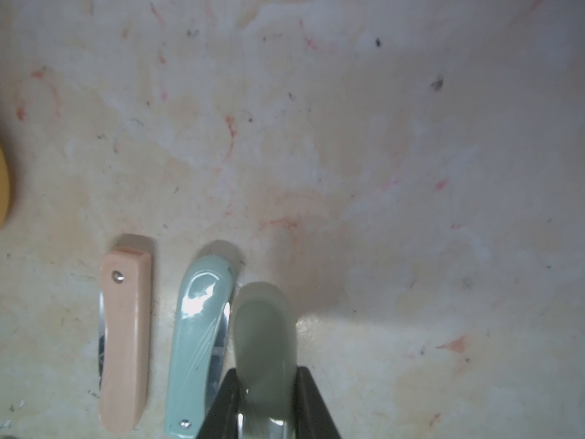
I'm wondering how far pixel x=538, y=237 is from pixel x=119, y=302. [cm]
A straight line from pixel x=119, y=302 to pixel x=538, y=237 would be 18.1 centimetres long.

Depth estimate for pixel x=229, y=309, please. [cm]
Pixel x=229, y=309 lies at roughly 10.9 centimetres from the camera.

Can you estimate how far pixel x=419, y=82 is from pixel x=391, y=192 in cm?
Taking depth into account, pixel x=391, y=192 and pixel x=419, y=82 are 3.8 centimetres apart.

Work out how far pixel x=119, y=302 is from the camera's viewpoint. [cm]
In camera coordinates, pixel x=119, y=302 has a depth of 10.4 centimetres.

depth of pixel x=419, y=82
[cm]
The camera is separated from pixel x=419, y=82 by 9.6 centimetres.

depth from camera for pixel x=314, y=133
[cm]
Pixel x=314, y=133 lies at roughly 9.9 centimetres from the camera.

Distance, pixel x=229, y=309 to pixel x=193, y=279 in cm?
The Euclidean distance from pixel x=229, y=309 to pixel x=193, y=279 measures 2.1 centimetres.

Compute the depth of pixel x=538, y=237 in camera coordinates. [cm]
From where the picture was taken, pixel x=538, y=237 is about 10.9 centimetres away.

